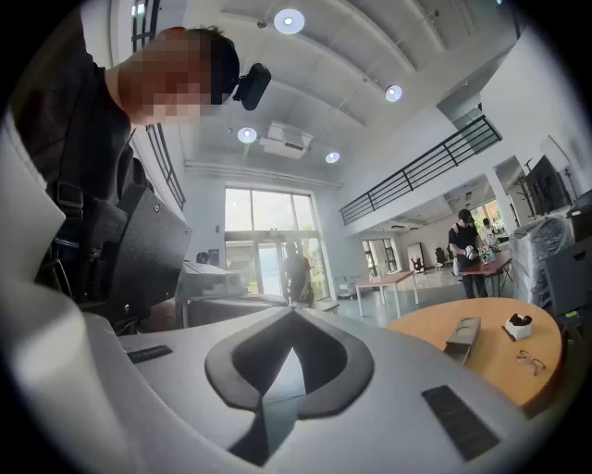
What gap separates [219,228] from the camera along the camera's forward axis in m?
4.401

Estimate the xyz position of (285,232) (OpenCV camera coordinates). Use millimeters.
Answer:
(-477, -96, 5866)

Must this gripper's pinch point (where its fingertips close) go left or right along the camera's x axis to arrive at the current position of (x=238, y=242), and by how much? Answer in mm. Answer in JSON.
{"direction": "left", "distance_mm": 2141}

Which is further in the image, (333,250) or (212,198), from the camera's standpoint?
(333,250)

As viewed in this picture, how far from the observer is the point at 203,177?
4.531 metres

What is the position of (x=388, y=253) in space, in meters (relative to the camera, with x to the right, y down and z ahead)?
(6.061, 1.190, 8.159)

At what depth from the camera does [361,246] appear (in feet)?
23.617

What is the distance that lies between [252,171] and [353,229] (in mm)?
5207

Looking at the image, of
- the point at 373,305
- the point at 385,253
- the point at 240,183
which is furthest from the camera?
the point at 385,253

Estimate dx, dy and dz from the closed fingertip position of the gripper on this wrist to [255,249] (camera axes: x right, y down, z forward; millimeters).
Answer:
(-1534, 490, 5018)

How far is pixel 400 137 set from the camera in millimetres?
4044

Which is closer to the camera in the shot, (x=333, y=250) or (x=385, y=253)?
(x=333, y=250)

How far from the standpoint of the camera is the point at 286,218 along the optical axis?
6117 mm

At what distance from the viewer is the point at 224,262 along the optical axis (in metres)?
4.161

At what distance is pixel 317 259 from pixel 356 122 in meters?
6.418

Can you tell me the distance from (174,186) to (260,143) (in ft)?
10.602

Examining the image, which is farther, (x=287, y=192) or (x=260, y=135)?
(x=287, y=192)

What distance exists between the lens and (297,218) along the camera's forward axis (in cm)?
640.0

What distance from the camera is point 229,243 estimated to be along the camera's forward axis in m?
4.738

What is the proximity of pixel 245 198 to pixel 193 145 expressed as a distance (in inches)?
112.63

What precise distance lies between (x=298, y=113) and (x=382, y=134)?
361.8 centimetres

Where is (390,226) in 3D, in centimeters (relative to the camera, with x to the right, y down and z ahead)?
(448.4, -41.6, 591.0)

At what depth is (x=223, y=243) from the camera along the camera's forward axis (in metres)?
4.325

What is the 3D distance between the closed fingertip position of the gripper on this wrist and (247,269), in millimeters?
5139

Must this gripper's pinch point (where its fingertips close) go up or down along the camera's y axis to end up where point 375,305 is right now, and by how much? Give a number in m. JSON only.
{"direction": "down", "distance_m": 2.139}

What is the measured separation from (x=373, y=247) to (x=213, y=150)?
9.643m

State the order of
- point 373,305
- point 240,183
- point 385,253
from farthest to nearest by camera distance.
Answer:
point 385,253 > point 240,183 > point 373,305
